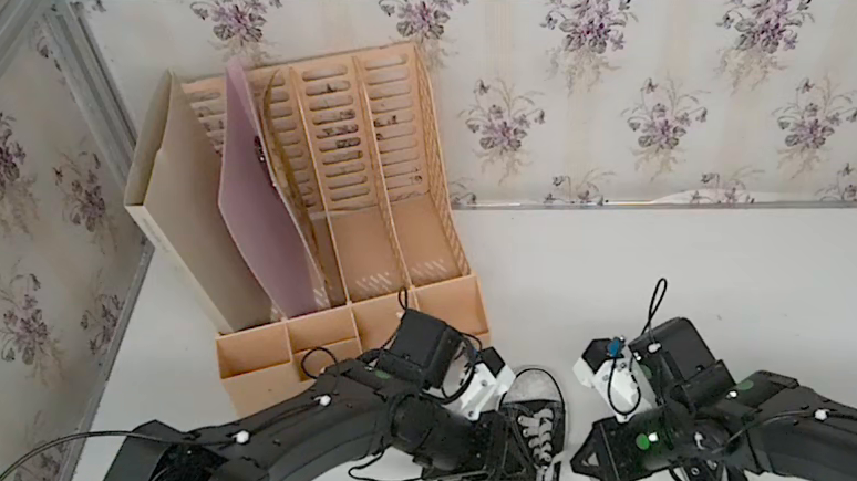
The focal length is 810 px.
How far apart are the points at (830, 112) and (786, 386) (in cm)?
63.5
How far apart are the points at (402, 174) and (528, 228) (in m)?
0.21
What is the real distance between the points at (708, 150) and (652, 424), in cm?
56.3
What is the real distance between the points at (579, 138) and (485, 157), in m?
0.14
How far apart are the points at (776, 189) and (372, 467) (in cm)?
80.8
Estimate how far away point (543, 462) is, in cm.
90.2
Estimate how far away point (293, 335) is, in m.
0.99
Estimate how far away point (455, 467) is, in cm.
80.2
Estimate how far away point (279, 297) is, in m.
0.97
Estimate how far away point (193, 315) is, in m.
0.94
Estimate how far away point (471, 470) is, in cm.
79.1
